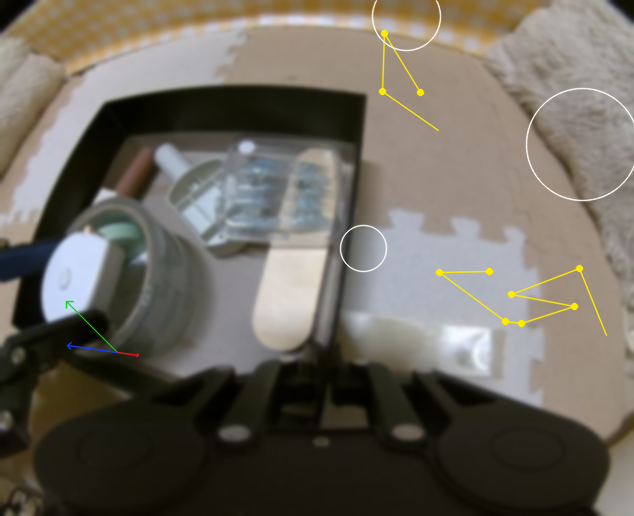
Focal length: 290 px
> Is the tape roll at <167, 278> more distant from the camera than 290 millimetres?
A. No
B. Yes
A
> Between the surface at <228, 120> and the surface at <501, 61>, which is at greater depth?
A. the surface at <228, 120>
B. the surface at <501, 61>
B
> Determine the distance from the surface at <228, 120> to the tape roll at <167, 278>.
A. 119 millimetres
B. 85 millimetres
A
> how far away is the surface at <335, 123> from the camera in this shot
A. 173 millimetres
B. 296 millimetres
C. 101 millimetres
A
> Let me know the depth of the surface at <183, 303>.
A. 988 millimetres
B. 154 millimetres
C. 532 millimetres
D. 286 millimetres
B
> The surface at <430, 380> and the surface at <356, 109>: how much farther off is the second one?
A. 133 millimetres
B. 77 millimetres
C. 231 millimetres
B
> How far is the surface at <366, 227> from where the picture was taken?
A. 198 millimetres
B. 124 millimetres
A
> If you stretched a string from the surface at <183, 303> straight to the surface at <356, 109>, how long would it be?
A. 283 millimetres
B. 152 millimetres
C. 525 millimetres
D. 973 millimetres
B
